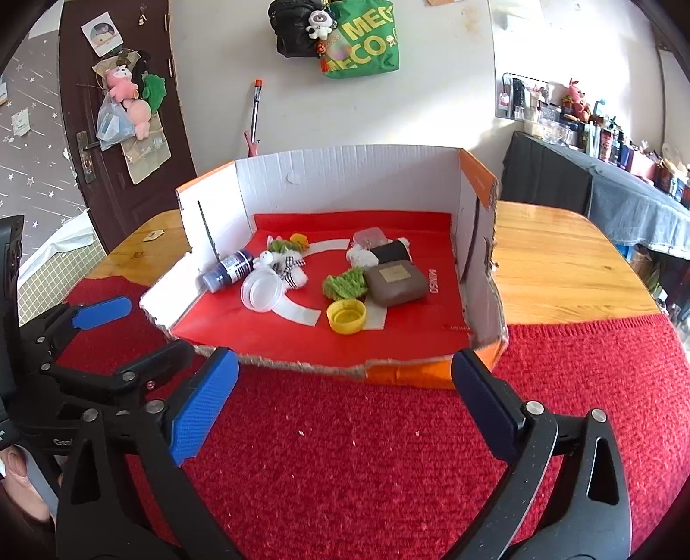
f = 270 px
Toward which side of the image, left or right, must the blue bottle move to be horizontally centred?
right
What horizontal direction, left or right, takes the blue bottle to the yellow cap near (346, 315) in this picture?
right
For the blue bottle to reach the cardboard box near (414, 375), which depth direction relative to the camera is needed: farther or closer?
closer
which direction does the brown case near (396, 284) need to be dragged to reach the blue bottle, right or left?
left
